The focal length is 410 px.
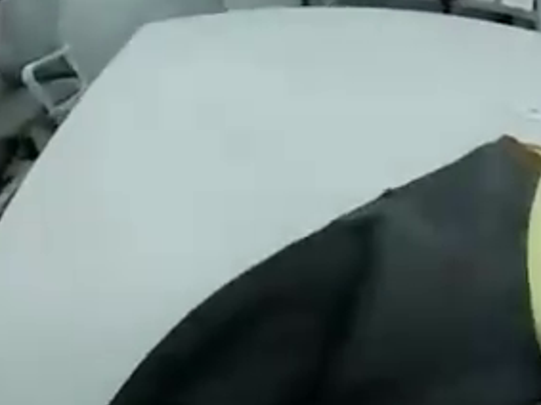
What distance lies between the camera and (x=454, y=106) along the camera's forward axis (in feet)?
1.162

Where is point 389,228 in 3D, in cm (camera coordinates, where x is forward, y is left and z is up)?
(19.3, -5.8, -1.1)

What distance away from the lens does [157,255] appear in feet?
0.673

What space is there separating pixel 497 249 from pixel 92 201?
0.245m

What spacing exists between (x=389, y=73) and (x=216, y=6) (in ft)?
5.257

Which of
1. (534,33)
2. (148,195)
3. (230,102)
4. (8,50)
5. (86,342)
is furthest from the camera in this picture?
(8,50)

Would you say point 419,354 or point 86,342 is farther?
point 86,342

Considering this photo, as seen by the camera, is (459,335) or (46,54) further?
(46,54)

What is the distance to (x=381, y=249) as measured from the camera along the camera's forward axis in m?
0.180

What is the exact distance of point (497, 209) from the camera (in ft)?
0.711

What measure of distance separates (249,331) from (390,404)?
0.195ft

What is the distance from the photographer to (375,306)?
6.02 inches

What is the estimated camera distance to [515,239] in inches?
7.67

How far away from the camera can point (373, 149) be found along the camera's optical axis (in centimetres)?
28.1

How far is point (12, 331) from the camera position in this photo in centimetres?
16.8

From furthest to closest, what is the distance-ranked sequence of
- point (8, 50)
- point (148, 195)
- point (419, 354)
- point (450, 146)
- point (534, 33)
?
1. point (8, 50)
2. point (534, 33)
3. point (450, 146)
4. point (148, 195)
5. point (419, 354)

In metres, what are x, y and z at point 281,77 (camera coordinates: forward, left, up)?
(0.417, -0.012, 0.133)

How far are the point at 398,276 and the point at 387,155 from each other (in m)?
0.129

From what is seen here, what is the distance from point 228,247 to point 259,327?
65 mm

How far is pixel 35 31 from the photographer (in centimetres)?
144.3

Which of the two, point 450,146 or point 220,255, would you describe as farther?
point 450,146

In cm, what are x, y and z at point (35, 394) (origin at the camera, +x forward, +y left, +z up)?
(13.9, 10.2, -7.8)

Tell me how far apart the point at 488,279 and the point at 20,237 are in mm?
272
